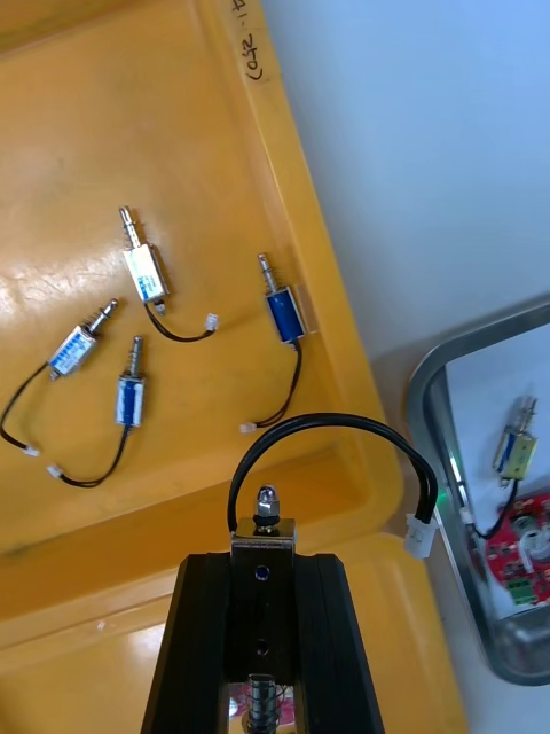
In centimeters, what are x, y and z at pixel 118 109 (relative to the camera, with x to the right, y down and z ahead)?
(-7.8, -13.2, 23.9)

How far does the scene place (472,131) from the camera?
9.85 inches

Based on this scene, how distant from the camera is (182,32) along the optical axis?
0.23 metres

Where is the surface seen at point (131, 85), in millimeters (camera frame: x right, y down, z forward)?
(-71, -143, 236)

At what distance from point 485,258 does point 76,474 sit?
0.29m

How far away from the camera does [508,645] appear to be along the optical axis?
1.029 feet

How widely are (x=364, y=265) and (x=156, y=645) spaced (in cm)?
29.9

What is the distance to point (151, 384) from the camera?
0.28 meters

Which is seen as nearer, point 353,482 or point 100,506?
point 353,482

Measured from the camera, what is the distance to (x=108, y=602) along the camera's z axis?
0.773 ft

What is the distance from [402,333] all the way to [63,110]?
228mm

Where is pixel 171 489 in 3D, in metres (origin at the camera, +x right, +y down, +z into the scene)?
(-0.060, 0.086, 0.292)

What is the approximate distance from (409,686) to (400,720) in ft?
0.12

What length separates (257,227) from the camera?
0.26m

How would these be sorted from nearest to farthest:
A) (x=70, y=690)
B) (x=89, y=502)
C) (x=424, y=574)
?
(x=424, y=574) < (x=89, y=502) < (x=70, y=690)

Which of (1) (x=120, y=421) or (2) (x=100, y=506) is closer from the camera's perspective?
(1) (x=120, y=421)

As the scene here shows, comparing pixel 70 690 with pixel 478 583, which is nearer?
pixel 478 583

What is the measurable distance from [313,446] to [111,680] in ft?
0.76

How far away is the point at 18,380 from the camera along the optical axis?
0.890ft

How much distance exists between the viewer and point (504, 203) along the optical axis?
0.26 meters

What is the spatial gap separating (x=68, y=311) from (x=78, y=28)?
14.8cm

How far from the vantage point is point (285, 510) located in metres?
0.25

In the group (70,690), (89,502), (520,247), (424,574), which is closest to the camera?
(424,574)
